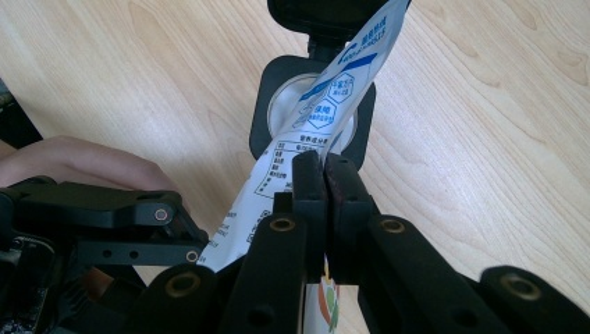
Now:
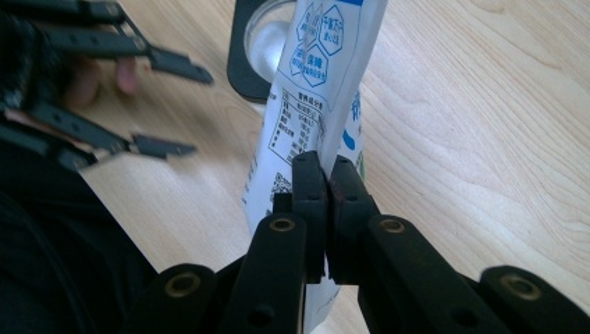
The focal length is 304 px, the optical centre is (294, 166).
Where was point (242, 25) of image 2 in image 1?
[267, 99]
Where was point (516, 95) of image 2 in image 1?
[505, 163]
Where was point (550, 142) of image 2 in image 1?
[531, 209]
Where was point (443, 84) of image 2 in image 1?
[440, 147]
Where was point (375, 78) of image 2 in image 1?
[379, 137]
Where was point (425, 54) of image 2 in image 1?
[426, 119]
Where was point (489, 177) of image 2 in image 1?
[475, 237]
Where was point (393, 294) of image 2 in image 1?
on the gripper
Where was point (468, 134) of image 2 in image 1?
[459, 195]
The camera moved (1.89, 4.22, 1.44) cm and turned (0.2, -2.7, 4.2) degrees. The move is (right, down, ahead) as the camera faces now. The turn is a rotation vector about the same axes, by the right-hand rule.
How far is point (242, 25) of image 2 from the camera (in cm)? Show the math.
Match in image 1: (267, 99)
Lens distortion: small
With the camera's turn undone = (267, 99) rotated by (-0.2, 2.7, -4.2) degrees = (277, 102)
Shift in y = 102 − 25 = 77 px
Pixels from centre = 102 − 166 = -64 px
Depth = (focal length × move down − pixels from centre × move ahead) / shift = (304 × 4.22 − (-64) × 1.44) / 77 = (1282.88 − (-92.16)) / 77 = 1375.04 / 77 = 17.9 cm
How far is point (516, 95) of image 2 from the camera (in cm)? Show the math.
Match in image 1: (505, 163)
Lens distortion: small
With the camera's turn undone = (505, 163) rotated by (-0.2, 2.7, -4.2) degrees = (526, 147)
Shift in y = 147 − 95 = 52 px
Pixels from centre = 147 − 166 = -19 px
Depth = (focal length × move down − pixels from centre × move ahead) / shift = (304 × 4.22 − (-19) × 1.44) / 52 = (1282.88 − (-27.36)) / 52 = 1310.24 / 52 = 25.2 cm
